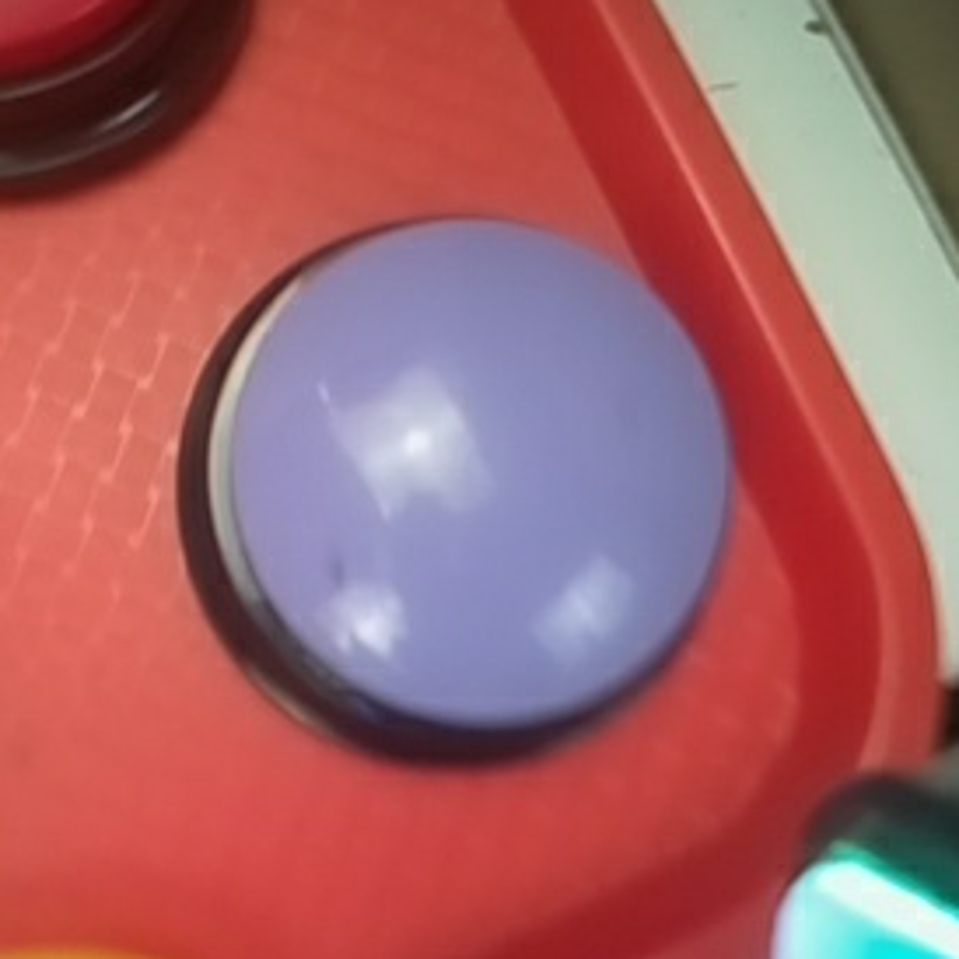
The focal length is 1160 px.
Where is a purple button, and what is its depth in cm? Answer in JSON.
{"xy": [467, 481], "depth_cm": 15.5}
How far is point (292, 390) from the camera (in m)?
0.156
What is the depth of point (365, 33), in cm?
20.3
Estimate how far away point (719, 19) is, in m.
0.212
